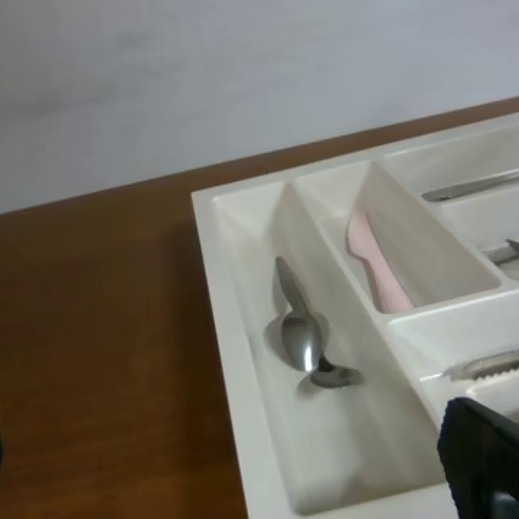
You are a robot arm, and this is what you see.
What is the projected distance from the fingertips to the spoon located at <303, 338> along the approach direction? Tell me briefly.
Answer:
18.9 cm in the pointing direction.
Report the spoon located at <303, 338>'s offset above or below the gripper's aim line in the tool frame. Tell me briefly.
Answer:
Move 11.3 cm down.
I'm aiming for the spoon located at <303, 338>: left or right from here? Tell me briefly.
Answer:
It's right for the spoon located at <303, 338>.
